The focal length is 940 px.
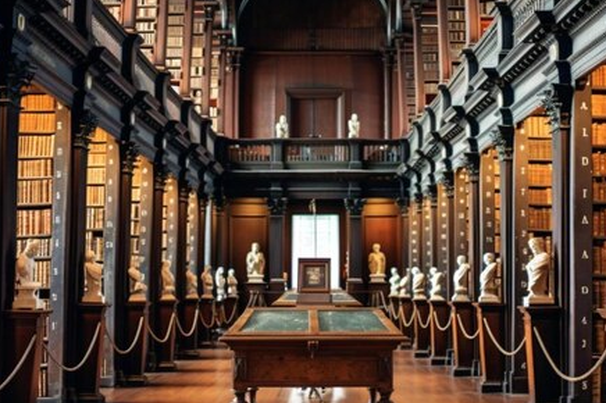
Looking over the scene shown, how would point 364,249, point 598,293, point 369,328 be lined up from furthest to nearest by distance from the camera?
point 364,249
point 598,293
point 369,328

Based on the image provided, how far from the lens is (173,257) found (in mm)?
12948

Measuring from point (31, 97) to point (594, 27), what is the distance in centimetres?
493

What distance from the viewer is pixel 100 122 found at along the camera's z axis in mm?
9124

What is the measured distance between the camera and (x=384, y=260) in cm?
1915

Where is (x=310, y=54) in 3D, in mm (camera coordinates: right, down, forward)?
(179, -3420, 22092)

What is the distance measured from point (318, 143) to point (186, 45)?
20.7 ft

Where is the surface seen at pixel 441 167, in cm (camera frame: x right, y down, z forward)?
(196, -48, 1335)

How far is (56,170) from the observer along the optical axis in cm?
811

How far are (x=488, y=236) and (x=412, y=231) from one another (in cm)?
738

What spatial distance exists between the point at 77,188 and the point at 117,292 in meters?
1.77

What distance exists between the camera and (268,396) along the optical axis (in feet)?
27.5

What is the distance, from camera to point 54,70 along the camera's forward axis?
7715 mm

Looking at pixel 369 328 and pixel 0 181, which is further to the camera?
pixel 0 181

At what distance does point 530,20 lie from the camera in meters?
7.83

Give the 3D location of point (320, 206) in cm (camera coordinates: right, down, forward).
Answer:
(37, 10, 2025)

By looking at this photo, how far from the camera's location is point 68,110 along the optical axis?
26.9 ft

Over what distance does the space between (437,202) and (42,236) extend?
25.5 ft

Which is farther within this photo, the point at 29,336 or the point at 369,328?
the point at 29,336

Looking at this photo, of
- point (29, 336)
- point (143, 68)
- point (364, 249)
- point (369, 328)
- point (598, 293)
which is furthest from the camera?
point (364, 249)

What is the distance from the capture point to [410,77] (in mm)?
20460

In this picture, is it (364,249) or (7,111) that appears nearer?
(7,111)

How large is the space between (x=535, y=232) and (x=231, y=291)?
9720mm
